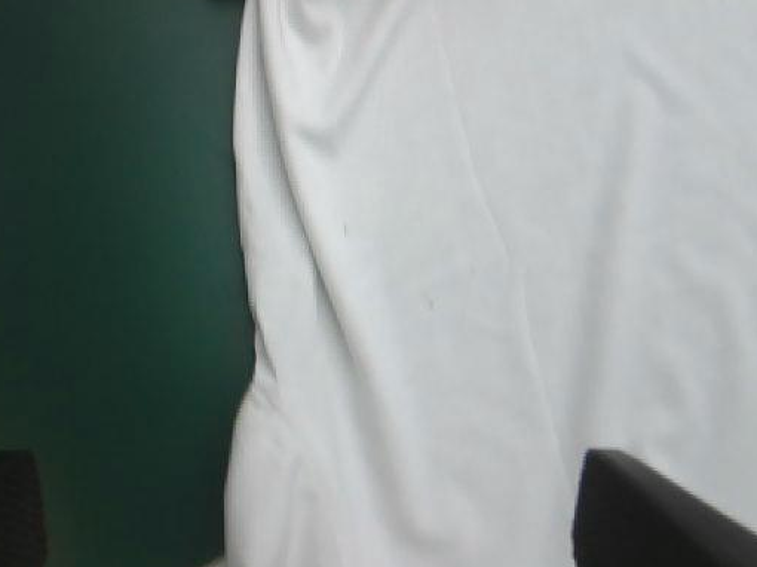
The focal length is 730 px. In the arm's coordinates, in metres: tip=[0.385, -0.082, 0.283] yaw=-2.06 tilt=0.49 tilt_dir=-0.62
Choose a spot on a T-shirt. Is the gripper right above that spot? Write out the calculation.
T-shirt: pixel (505, 331)
Going straight down, the gripper lands at: (280, 437)
Offset right in the picture ~ 0.104 m
Offset up in the picture ~ 0.044 m
Picture right, in the arm's axes = (cos(yaw), sin(yaw)) = (cos(-2.06), sin(-2.06)) = (-0.470, -0.883)
Picture up, in the arm's axes = (-sin(yaw), cos(yaw)) = (0.883, -0.470)
Move = offset right * picture right + offset up * picture up = 0.104 * (-0.470, -0.883) + 0.044 * (0.883, -0.470) = (-0.010, -0.113) m
New position = tip + move = (0.385, -0.082) + (-0.010, -0.113) = (0.375, -0.195) m
Distance to move = sqrt((-0.010)**2 + (-0.113)**2) = 0.113 m
Lined up (within 0.02 m)? 0.113 >= 0.02, so no
